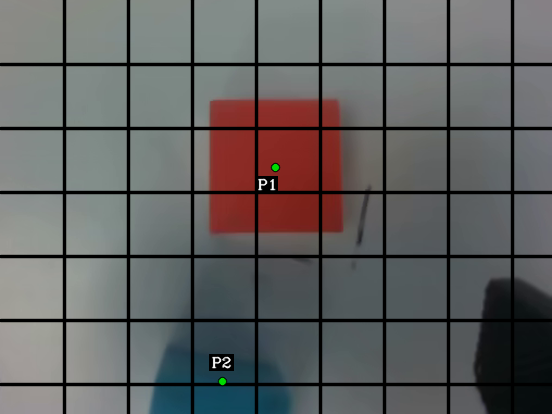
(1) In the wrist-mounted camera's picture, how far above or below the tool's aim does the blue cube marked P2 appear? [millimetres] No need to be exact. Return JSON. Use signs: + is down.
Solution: {"down_mm": 59}
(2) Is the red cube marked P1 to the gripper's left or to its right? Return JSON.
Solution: {"value": "right"}
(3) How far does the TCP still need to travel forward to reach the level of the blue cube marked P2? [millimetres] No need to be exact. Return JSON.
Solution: {"value_mm": 51}
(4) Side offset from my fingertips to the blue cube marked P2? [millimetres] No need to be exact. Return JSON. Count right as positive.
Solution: {"right_mm": 3}
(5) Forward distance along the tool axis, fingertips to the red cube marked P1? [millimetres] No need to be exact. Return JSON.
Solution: {"value_mm": 78}
